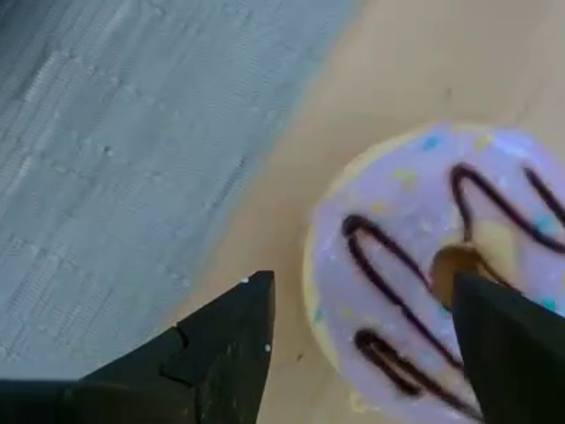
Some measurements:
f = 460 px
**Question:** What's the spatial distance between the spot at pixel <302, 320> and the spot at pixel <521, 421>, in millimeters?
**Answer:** 76 millimeters or so.

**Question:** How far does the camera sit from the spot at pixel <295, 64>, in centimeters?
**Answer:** Close to 14.1 centimeters.

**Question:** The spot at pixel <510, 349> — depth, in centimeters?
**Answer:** About 7.4 centimeters.

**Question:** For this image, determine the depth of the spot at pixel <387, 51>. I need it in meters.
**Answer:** It's about 0.142 meters away.

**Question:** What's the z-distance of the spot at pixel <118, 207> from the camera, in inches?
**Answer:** Somewhere near 5.4 inches.

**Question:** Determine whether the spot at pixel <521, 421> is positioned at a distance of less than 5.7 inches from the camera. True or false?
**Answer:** true

